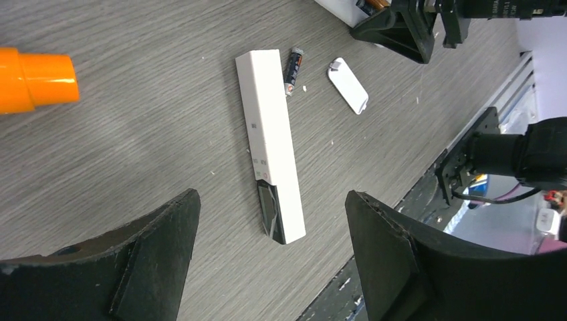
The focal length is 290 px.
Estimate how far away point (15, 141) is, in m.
0.158
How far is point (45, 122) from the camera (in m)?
0.164
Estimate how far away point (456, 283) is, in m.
0.062
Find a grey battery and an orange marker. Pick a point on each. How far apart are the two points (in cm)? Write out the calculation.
Grey battery: pixel (296, 57), depth ≈ 24.9 cm
Orange marker: pixel (38, 78), depth ≈ 14.0 cm
Difference across the image ≈ 14.0 cm
Depth difference = 24.9 - 14.0 = 10.9 cm
Straight-line distance = sqrt(difference across the image^2 + depth difference^2) = sqrt(14.0^2 + 10.9^2) = 17.7 cm
